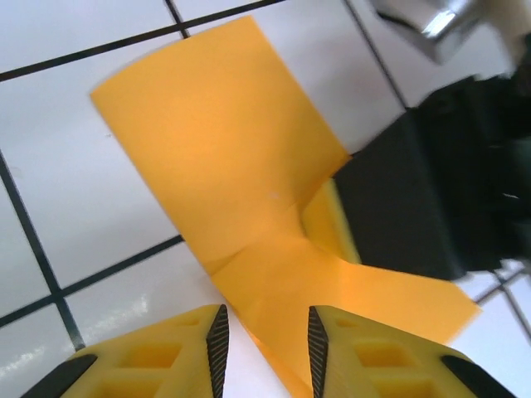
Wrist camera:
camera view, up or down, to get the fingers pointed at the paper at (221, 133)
up

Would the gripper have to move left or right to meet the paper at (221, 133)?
left

